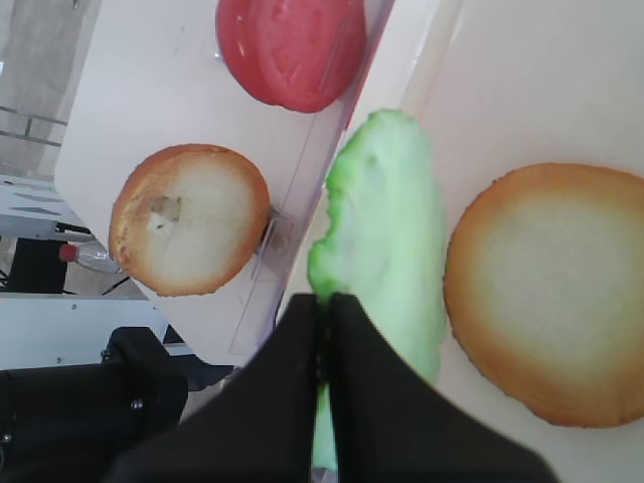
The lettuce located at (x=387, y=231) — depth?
15.6 cm.
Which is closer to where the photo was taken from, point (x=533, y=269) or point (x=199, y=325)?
Point (x=533, y=269).
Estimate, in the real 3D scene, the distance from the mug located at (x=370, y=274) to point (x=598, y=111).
Not in frame.
